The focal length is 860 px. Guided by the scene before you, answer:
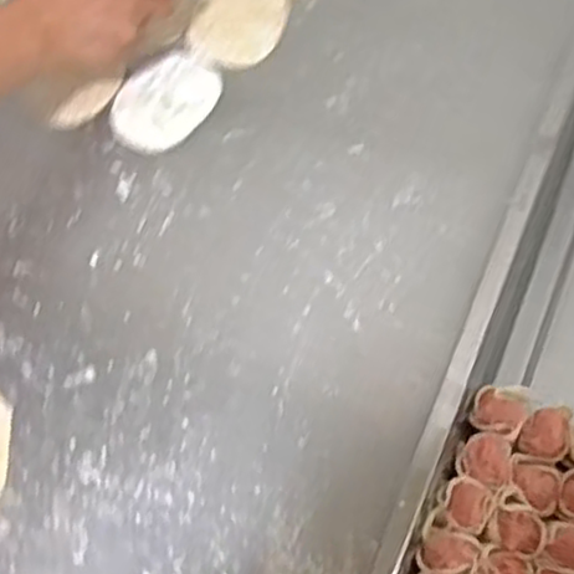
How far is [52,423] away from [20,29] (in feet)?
0.85

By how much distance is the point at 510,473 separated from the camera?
495 mm

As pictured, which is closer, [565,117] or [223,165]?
[565,117]

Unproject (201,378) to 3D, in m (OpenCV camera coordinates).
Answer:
(-0.055, 0.059, 0.566)

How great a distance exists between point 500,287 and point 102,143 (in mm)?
310

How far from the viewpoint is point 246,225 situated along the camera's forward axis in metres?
0.60

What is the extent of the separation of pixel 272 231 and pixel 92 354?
146mm

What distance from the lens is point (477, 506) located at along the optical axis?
486 mm

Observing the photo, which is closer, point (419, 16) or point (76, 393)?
point (76, 393)

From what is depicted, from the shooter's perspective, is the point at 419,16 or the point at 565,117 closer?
the point at 565,117

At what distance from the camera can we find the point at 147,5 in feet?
1.98

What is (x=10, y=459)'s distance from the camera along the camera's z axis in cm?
55.7

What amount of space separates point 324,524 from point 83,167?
0.31 m

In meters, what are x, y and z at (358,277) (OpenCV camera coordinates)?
(0.048, -0.006, 0.581)

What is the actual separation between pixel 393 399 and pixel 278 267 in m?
0.12

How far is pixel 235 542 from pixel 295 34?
1.247ft

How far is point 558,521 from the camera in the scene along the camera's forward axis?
0.49m

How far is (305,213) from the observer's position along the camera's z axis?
23.62 inches

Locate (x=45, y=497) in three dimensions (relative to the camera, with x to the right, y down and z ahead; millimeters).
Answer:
(-149, 130, 544)

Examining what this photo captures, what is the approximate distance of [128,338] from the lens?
1.903ft

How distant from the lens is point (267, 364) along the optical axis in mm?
563
